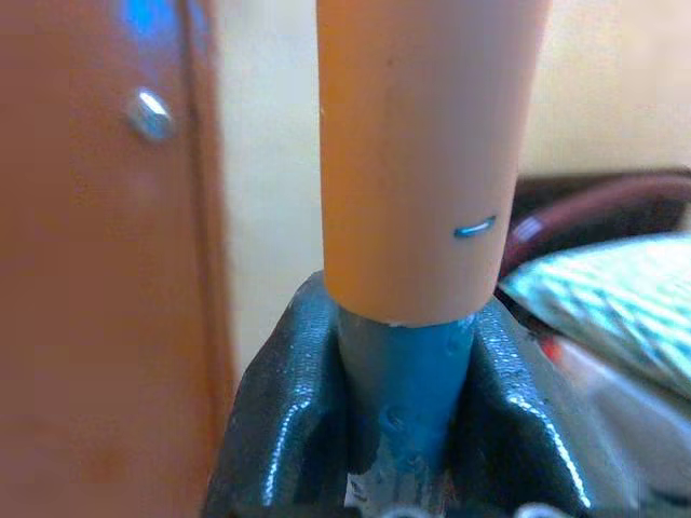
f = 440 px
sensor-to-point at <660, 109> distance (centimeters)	91
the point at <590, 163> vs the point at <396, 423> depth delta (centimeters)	86
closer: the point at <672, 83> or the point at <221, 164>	point at <221, 164>
